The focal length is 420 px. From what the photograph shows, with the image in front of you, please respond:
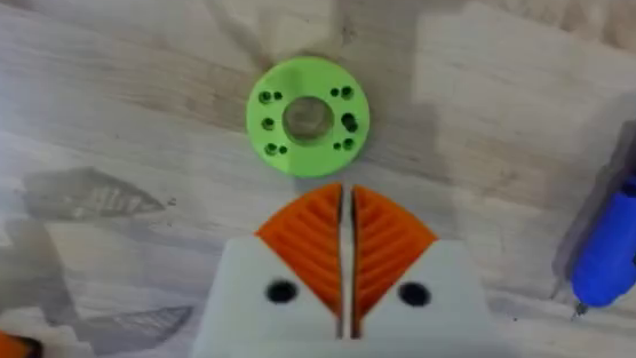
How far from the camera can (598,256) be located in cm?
33.4

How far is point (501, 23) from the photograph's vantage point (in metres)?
0.295

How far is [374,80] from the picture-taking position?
30.9 centimetres

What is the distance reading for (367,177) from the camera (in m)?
0.338

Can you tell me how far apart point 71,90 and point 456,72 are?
0.923 feet

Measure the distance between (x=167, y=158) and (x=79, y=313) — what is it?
0.588 ft

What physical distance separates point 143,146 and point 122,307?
0.518ft

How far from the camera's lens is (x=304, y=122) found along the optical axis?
31.7 cm

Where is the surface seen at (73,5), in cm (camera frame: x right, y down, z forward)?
(-16.4, -11.7, 28.9)

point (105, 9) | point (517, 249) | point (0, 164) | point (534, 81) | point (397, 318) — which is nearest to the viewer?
point (397, 318)

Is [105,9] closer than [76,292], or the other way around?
[105,9]

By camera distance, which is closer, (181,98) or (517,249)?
(181,98)

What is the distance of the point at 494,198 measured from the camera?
0.347m

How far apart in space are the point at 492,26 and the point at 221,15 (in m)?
0.192

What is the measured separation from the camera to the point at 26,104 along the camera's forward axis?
314mm

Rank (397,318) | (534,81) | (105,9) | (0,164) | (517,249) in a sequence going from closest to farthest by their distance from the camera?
1. (397,318)
2. (105,9)
3. (534,81)
4. (0,164)
5. (517,249)

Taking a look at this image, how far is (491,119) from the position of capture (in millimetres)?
321

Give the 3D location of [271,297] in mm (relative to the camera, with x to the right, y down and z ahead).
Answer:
(-16, 41, 143)

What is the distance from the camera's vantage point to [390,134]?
0.325 meters

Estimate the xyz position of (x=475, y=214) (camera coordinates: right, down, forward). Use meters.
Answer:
(0.135, 0.030, 0.352)

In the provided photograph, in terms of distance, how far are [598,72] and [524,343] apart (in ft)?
0.871

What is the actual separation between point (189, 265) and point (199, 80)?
0.161 meters

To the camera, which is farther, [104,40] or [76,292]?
[76,292]
